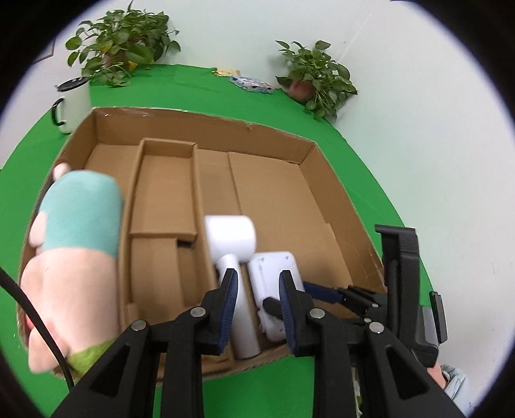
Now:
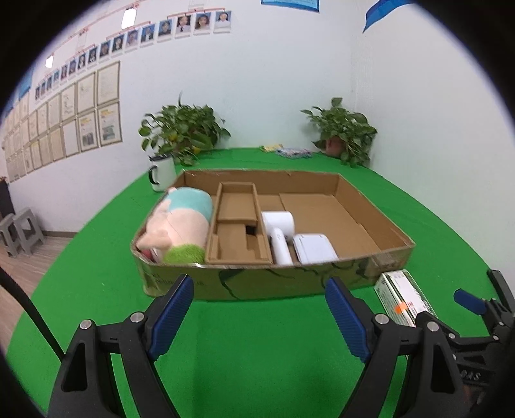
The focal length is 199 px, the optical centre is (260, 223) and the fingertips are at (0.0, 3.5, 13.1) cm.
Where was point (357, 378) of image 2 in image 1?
out of view
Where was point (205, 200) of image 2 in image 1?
[107, 204]
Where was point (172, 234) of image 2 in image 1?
[61, 332]
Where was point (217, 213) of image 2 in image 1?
[130, 216]
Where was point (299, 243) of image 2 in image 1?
[259, 273]
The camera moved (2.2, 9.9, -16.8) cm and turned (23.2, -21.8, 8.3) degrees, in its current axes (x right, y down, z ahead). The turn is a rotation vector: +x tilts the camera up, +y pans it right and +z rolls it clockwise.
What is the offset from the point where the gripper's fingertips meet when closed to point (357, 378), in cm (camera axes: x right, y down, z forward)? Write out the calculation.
Same point in image 1: out of view, so can't triangulate
Depth ~ 15.9 cm
Right of the camera ~ 11.5 cm
Down from the camera ~ 18.3 cm
Offset = (right, down, depth) - fingertips = (11.5, 18.3, 15.9) - (0.0, 3.5, 13.1) = (11.5, 14.8, 2.8) cm
Between the fingers? no
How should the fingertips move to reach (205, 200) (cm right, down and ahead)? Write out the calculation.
Same point in image 1: (107, 204)
Lens distortion: large, but it mostly cancels out here
Corrected for the turn = (107, 204) rotated by (-23.2, 21.8, -8.3) degrees = (204, 298)
Shift in y = 298 - 200 = 98 px
Pixels from centre = 298 - 223 = 75 px
Depth = (focal length * move down - pixels from centre * move ahead) / shift = (199 * 9.9 - 75 * (-16.8)) / 98 = (1970.1 - (-1260)) / 98 = 3230.1 / 98 = 33.0 cm
Right of the camera ~ -9.3 cm
Down from the camera ~ -4.0 cm
Offset = (right, down, depth) - fingertips = (-9.3, -4.0, 33.0) - (0.0, 3.5, 13.1) = (-9.3, -7.5, 19.9) cm
Between the fingers? no
